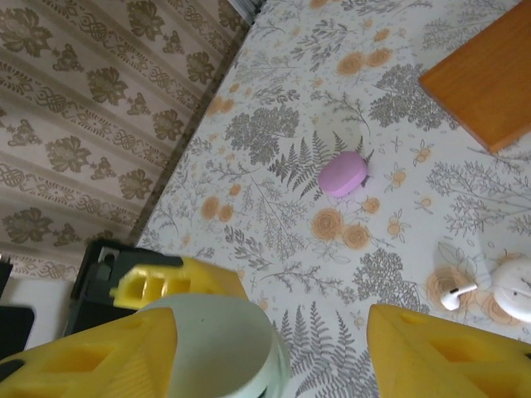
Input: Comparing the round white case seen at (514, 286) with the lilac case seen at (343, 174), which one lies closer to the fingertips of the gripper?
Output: the round white case
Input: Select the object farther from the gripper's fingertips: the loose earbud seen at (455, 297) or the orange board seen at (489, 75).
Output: the orange board
